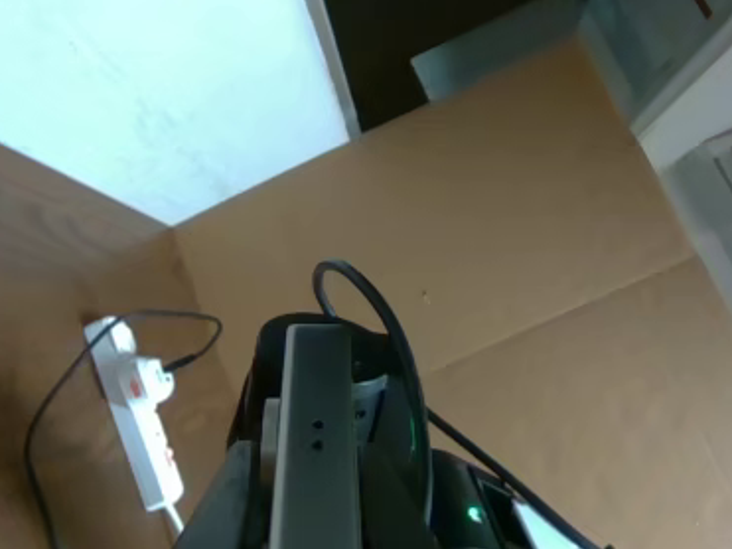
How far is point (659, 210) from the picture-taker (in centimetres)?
101.3

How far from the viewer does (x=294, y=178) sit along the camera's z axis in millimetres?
1100

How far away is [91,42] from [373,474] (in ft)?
1.967

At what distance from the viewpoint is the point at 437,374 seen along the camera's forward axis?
104.2 centimetres

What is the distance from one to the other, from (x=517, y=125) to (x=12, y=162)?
2.449 ft

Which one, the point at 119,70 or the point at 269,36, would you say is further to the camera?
the point at 269,36

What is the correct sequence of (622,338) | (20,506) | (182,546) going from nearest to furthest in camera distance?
(182,546), (20,506), (622,338)

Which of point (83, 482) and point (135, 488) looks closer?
point (83, 482)

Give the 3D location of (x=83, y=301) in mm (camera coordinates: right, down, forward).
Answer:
(-319, 30, 704)

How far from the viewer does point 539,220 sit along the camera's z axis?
1.036 m

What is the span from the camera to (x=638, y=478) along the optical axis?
989 mm

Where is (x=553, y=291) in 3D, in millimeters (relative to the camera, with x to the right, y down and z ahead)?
(292, 25, 1027)

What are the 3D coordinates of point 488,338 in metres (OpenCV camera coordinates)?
(0.192, 0.101, 1.036)

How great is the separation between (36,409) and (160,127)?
38.5cm

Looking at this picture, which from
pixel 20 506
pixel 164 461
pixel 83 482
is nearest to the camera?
pixel 20 506

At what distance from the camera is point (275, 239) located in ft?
3.598

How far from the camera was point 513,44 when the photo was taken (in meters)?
1.078

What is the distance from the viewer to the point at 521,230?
3.409 feet

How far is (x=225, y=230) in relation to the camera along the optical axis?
3.642 ft

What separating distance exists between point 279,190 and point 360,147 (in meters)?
0.158

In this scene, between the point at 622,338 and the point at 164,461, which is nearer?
the point at 164,461

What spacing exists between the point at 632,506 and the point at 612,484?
1.56 inches

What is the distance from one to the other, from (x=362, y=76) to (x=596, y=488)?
0.719 meters
